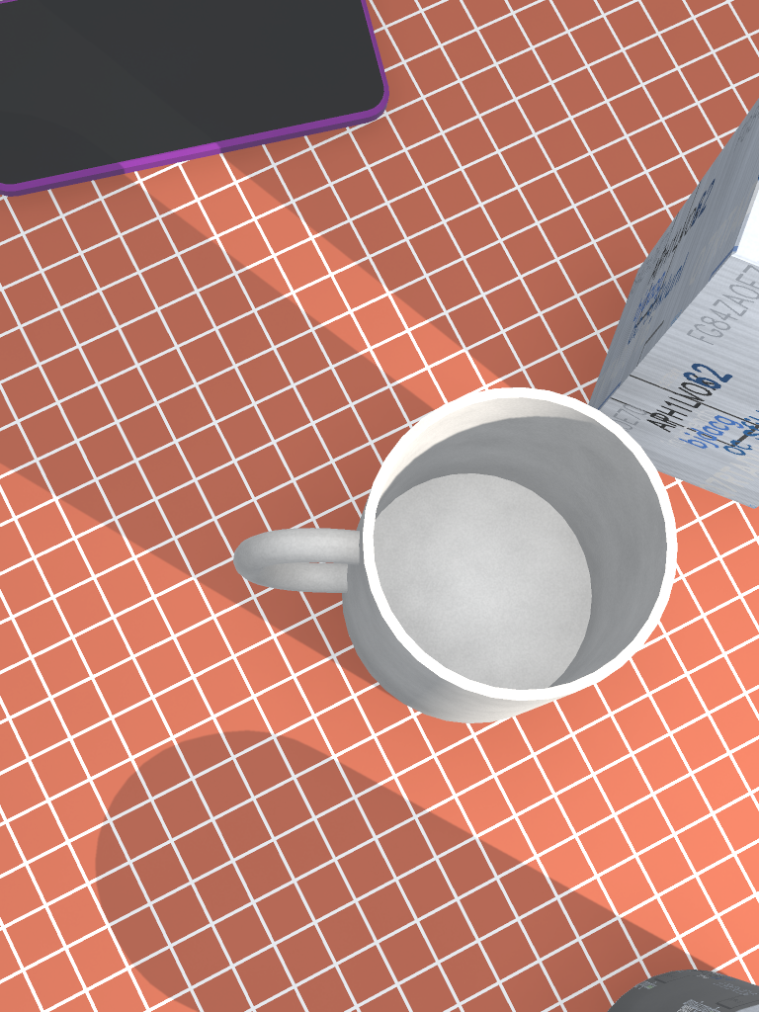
**Question:** Say whether the mug near <493, 556> is located less than 30 centimeters from the camera that shot this.
**Answer:** No

**Question:** Which one's further back, the point at <113, 124> or the point at <532, 705>?
**Answer:** The point at <113, 124>

**Question:** what is distance between the point at <589, 611> and the mug near <493, 556>
**Answer:** ~3.8 centimeters

